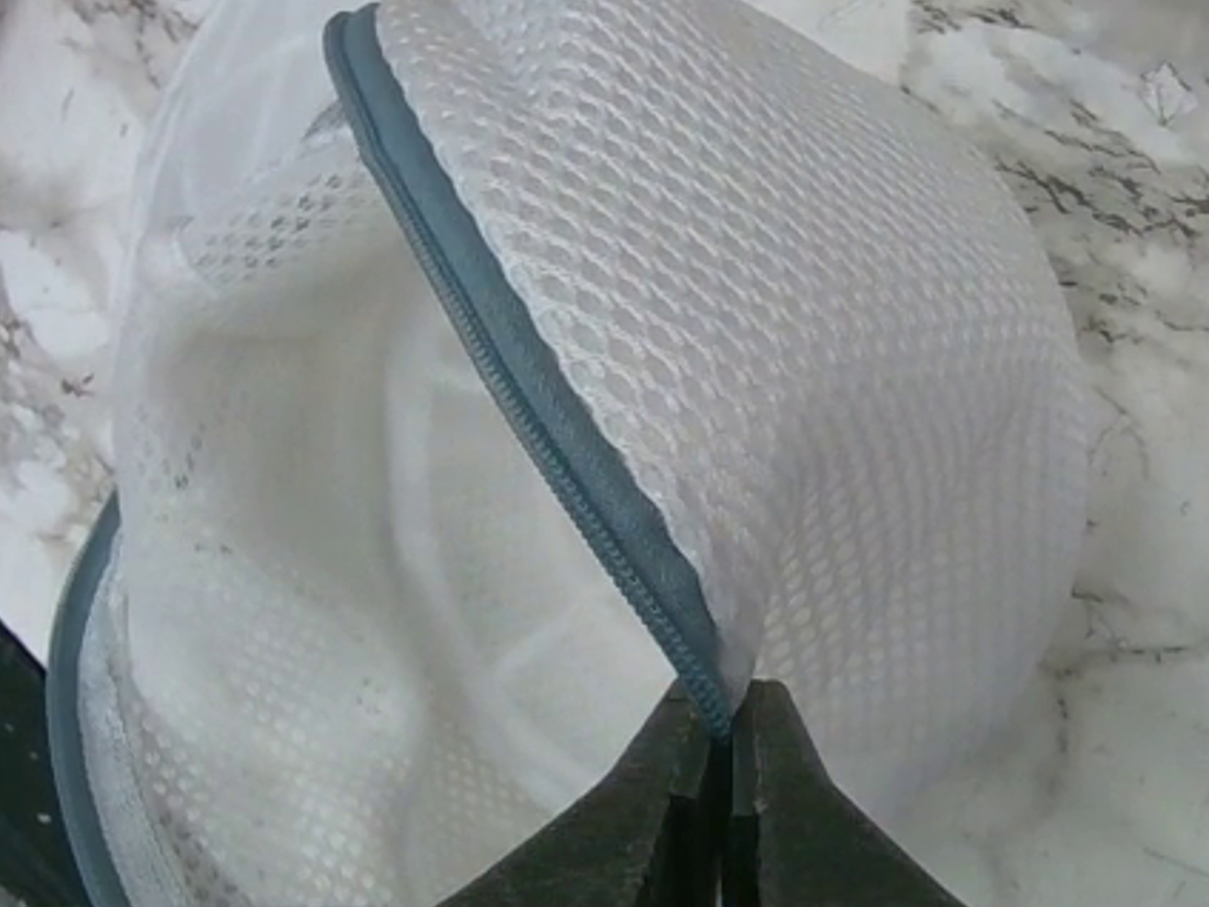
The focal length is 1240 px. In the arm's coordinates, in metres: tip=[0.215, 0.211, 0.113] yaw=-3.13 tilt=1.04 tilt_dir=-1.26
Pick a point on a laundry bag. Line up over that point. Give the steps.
Laundry bag: pixel (603, 397)
Going straight down, the gripper lands at: (980, 683)
Error right in the picture ≈ 0.001 m
Error up in the picture ≈ 0.031 m
Picture right, in the arm's axes = (cos(yaw), sin(yaw)) = (cos(-3.13), sin(-3.13)) = (-1.000, -0.012)
Picture up, in the arm's axes = (-sin(yaw), cos(yaw)) = (0.012, -1.000)
Move = error right × picture right + error up × picture up = 0.001 × (-1.000, -0.012) + 0.031 × (0.012, -1.000) = (-0.001, -0.031) m
Goal = tip + move = (0.215, 0.211) + (-0.001, -0.031) = (0.214, 0.180) m
Length of the move = √((-0.001)² + (-0.031)²) = 0.031 m
Lined up before moving (within 0.02 m)? 0.031 ≥ 0.02, so no
